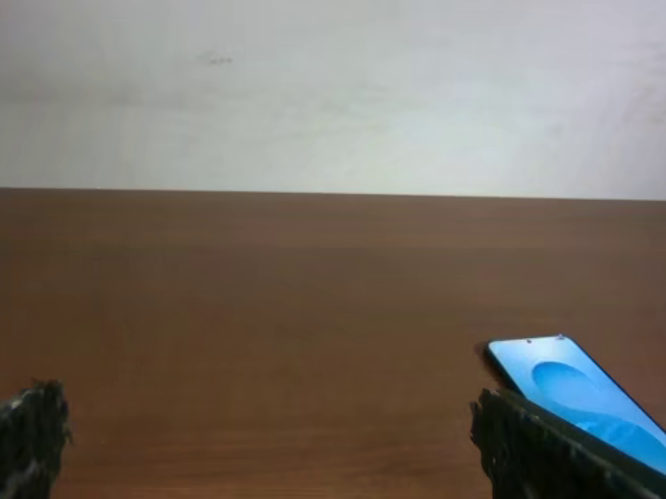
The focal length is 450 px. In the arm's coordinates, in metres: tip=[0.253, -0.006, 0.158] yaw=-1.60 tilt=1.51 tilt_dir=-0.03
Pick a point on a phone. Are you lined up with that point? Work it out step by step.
Phone: at (547, 368)
Going straight down, the gripper lands: below the image
Gap right in the image ≈ 0.205 m
Gap up in the image ≈ 0.185 m
Image right, in the arm's axes = (cos(yaw), sin(yaw)) = (cos(-1.60), sin(-1.60)) = (-0.029, -1.000)
Image up, in the arm's axes = (-sin(yaw), cos(yaw)) = (1.000, -0.029)
Move = gap right · image right + gap up · image up = 0.205 · (-0.029, -1.000) + 0.185 · (1.000, -0.029) = (0.179, -0.210) m
New position = tip + move = (0.253, -0.006) + (0.179, -0.210) = (0.432, -0.216) m
Distance to move = √(0.179² + (-0.210)²) = 0.276 m
Lined up (within 0.02 m)? 0.276 ≥ 0.02, so no
